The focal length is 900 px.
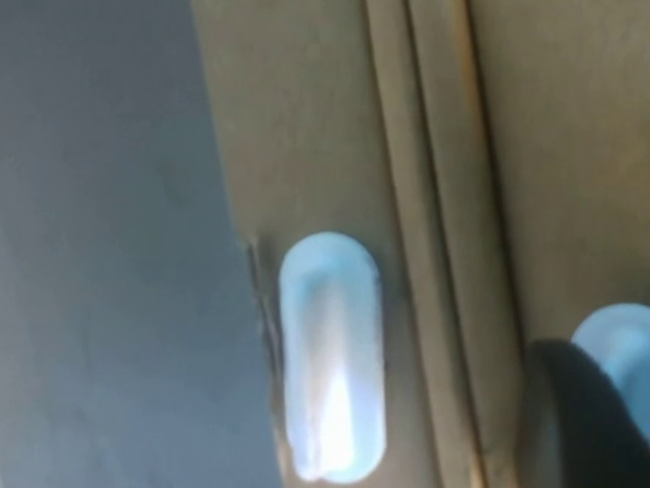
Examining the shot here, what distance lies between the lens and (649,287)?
118 mm

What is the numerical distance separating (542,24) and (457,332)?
43mm

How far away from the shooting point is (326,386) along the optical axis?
0.415ft

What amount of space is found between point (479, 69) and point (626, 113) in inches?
0.78

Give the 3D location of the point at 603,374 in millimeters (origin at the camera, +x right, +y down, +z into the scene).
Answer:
(32, 15, 107)

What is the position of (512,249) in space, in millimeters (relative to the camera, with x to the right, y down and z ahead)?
(26, 1, 124)

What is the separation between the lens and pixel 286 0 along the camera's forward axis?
0.415 ft

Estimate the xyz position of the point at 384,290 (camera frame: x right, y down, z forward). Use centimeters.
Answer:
(0.9, 0.7, 12.9)

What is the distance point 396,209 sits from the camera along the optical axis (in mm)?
127

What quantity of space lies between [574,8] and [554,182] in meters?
0.023

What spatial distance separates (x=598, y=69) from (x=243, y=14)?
0.162ft

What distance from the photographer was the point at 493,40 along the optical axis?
12.1 cm

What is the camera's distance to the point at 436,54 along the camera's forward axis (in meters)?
0.122

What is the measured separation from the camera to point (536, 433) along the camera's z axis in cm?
11.7

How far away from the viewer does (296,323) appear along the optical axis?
12.8 centimetres

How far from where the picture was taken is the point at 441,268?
0.126 m

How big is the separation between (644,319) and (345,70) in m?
0.052

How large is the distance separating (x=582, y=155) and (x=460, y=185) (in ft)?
0.053
